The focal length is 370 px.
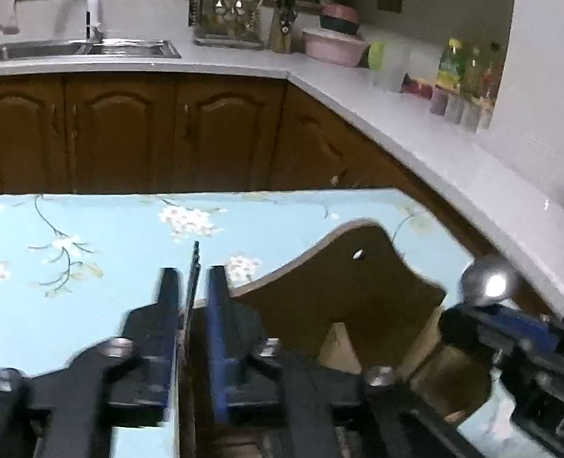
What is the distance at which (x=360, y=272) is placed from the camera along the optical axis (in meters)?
0.156

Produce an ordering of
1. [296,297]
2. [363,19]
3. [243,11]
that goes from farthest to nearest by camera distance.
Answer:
1. [363,19]
2. [243,11]
3. [296,297]

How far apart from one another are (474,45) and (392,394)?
128.2cm

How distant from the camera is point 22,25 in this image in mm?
1084

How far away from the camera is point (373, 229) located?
147mm

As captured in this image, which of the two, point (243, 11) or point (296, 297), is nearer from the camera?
point (296, 297)

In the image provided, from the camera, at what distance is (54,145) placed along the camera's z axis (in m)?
0.974

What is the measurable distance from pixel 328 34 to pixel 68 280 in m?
1.422

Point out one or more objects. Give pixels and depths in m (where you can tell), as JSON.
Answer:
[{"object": "white counter", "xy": [413, 127], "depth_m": 0.810}, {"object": "wooden utensil holder", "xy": [355, 300], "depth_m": 0.164}, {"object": "sink", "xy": [69, 50]}, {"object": "metal fork", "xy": [195, 270]}]

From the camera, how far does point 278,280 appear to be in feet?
0.477

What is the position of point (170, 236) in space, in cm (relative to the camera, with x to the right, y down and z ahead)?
(-12.3, 0.9, 39.5)

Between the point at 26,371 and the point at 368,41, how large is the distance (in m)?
1.727

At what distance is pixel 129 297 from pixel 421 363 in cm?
25.2

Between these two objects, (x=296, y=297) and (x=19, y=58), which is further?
(x=19, y=58)

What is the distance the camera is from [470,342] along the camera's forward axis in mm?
146

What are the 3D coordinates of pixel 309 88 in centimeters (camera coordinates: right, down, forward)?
(9.1, -39.0, 98.8)

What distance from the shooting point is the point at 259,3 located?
1280 mm

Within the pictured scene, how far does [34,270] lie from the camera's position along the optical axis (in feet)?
0.984
